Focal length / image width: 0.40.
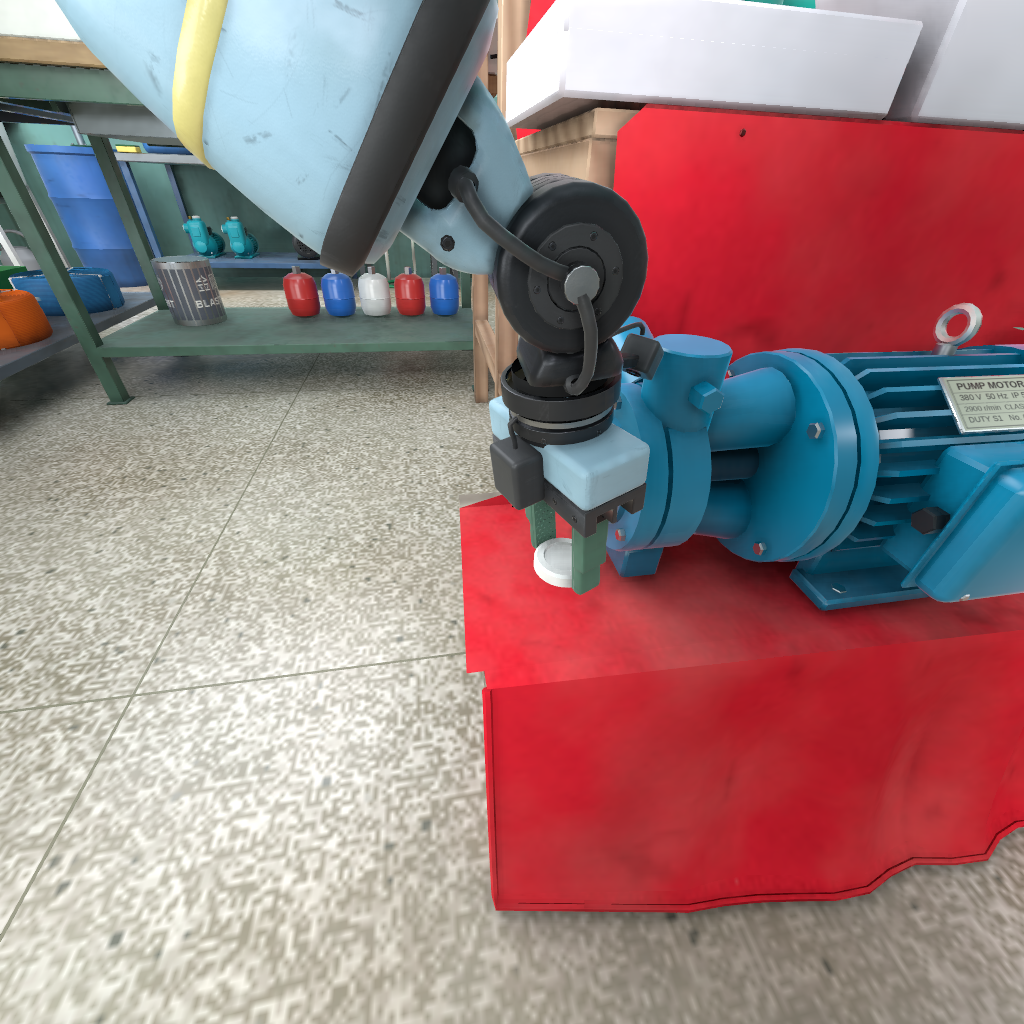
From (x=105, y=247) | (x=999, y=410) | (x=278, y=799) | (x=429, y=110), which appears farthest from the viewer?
(x=105, y=247)

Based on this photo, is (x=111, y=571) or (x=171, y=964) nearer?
(x=171, y=964)

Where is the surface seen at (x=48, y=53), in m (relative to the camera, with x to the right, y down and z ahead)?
(-1.040, -1.029, 1.000)

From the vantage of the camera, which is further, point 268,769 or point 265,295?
point 265,295

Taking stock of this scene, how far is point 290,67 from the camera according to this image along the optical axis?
13.0cm

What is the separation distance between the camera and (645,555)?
0.440 m

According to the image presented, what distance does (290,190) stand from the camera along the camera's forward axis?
0.150 meters

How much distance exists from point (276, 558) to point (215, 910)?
564 mm

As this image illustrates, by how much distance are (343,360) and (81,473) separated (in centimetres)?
100.9

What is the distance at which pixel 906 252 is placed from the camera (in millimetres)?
475

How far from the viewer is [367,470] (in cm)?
118.1

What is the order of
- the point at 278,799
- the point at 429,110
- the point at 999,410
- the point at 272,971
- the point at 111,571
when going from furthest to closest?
the point at 111,571 > the point at 278,799 > the point at 272,971 > the point at 999,410 > the point at 429,110

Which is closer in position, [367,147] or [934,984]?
[367,147]

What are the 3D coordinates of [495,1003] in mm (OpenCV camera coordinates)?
(-16, 462, 419)

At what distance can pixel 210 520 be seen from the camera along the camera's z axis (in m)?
0.990

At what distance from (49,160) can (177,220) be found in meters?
0.656

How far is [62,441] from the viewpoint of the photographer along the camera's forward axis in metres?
1.255

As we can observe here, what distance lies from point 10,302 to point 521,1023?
6.716 ft

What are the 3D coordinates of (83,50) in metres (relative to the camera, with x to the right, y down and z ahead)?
(-0.968, -1.042, 1.007)

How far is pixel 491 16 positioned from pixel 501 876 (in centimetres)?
62.1

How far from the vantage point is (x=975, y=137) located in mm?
424

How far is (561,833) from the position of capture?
0.445 metres

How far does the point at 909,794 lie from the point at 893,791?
0.106ft
